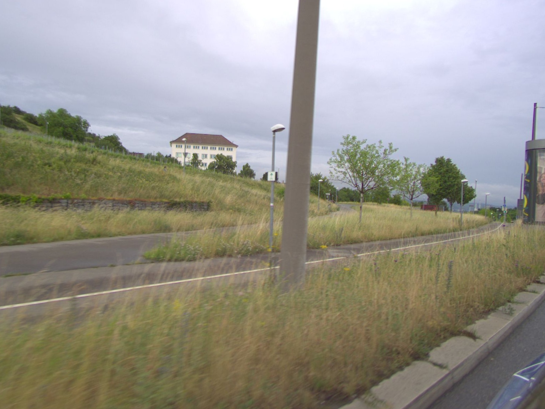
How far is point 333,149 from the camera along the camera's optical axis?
901 inches

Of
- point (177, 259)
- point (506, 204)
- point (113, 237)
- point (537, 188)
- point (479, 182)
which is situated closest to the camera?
point (177, 259)

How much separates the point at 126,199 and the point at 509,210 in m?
80.9

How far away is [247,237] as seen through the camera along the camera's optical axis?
11963 millimetres

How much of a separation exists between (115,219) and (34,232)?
441 cm

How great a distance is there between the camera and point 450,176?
41.6m

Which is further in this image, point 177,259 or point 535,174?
point 535,174

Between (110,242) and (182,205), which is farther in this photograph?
(182,205)

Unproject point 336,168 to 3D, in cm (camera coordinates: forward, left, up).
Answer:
(2204, -386, 211)

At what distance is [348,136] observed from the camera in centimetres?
2103

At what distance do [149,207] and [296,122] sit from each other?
16.4 metres

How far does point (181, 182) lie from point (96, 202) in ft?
27.5

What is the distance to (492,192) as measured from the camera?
2072 inches

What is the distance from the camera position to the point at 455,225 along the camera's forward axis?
2819 centimetres

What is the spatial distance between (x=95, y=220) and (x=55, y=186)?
512 cm

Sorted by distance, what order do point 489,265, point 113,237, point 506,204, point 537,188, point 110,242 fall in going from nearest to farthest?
point 489,265
point 110,242
point 113,237
point 537,188
point 506,204

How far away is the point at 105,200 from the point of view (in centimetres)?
1824

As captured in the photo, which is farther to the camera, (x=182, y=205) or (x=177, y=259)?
(x=182, y=205)

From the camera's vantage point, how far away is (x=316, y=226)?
1635 cm

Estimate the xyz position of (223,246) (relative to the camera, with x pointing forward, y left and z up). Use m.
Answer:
(10.30, 1.45, -1.20)

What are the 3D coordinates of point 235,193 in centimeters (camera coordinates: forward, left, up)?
(3104, 331, 93)

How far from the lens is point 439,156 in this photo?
43.5 m

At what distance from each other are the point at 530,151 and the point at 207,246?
18.7m
